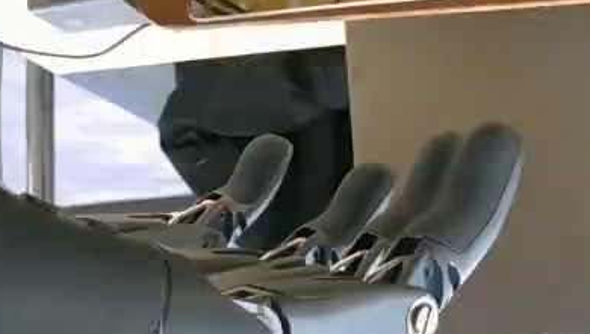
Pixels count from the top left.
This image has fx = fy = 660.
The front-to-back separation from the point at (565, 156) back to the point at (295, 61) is 556 mm.
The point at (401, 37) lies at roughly 337 mm from the camera.
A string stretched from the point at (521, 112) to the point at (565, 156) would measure 30 mm.
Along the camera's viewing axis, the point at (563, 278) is 270 mm out.
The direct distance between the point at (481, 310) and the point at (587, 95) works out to 121 mm.
